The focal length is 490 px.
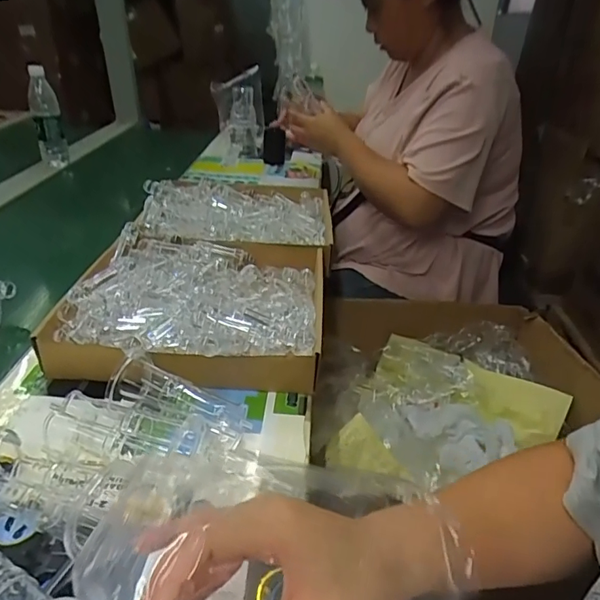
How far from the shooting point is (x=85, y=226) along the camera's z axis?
136.0 centimetres

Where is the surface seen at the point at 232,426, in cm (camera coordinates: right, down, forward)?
(-6.4, 12.0, 46.1)

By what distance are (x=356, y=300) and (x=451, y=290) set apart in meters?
0.28

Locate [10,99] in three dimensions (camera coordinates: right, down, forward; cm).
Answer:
(-102.6, -71.0, 172.6)

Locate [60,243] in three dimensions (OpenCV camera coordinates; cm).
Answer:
(-66.5, -15.6, 135.2)

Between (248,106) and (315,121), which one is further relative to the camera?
(248,106)

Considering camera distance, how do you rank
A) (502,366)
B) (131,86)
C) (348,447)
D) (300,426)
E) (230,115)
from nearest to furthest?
(300,426) < (348,447) < (502,366) < (230,115) < (131,86)

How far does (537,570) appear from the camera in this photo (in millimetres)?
328

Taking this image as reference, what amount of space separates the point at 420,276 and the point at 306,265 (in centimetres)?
37.6

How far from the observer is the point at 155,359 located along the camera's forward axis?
505 mm

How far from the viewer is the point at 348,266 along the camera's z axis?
1070 mm

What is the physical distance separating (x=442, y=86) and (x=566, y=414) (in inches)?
21.45

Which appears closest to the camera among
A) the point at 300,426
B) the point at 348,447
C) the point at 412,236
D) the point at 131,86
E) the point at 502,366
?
the point at 300,426

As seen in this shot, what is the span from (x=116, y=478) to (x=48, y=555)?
0.230 feet

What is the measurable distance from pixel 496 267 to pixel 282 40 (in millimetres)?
1135

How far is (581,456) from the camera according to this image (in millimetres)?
342

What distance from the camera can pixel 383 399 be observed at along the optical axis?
92.7 centimetres

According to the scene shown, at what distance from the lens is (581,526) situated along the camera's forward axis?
334 millimetres

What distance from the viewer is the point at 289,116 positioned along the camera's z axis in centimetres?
105.3

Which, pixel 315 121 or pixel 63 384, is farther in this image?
pixel 315 121

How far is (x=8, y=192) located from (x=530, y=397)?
1274mm

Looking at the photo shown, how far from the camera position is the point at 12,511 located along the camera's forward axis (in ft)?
1.26
